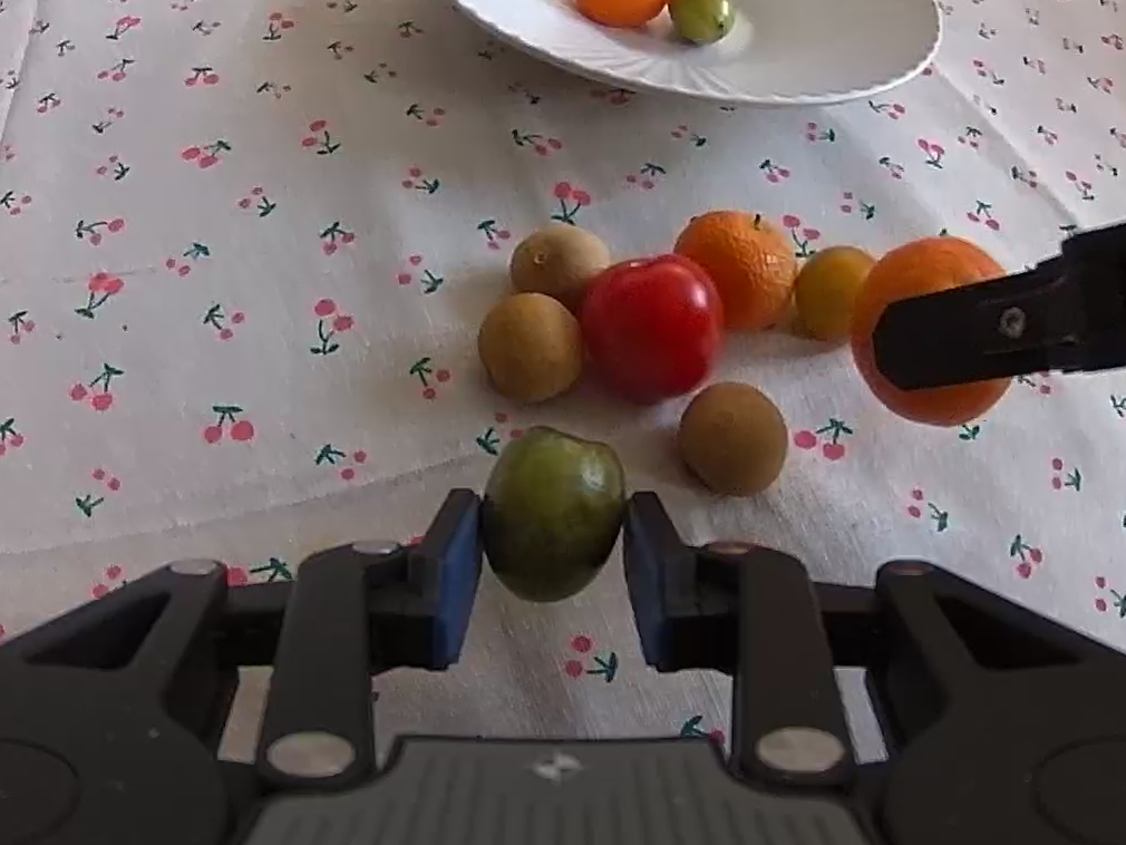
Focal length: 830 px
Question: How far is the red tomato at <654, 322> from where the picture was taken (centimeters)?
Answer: ~20.8 cm

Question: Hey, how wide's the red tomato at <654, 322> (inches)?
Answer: ~1.4 in

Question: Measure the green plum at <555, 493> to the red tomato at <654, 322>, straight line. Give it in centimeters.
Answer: ~7.6 cm

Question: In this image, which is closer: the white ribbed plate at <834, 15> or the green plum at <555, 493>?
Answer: the green plum

